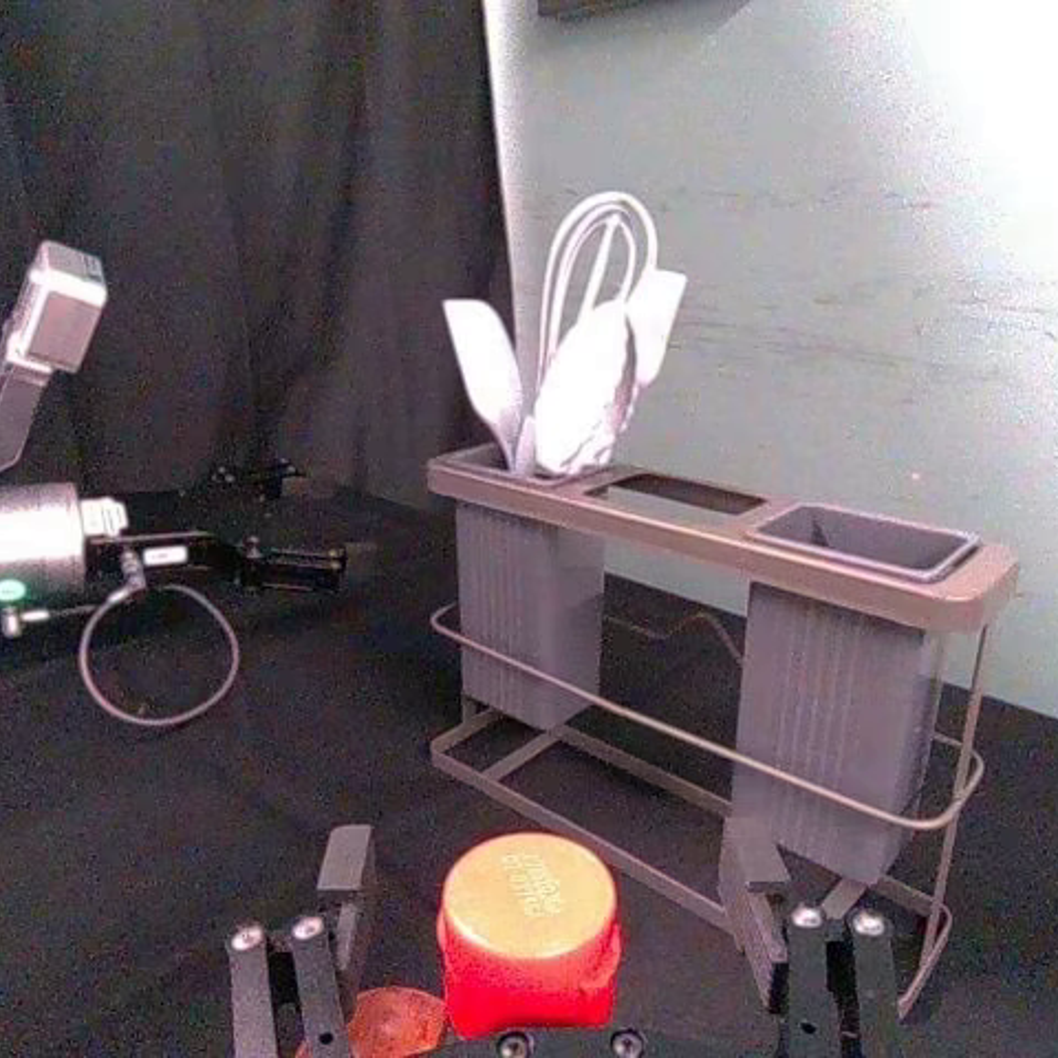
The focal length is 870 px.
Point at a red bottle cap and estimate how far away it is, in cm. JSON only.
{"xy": [530, 937], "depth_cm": 13.6}
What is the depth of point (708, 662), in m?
0.557
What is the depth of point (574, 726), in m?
0.486
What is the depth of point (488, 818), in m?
0.411
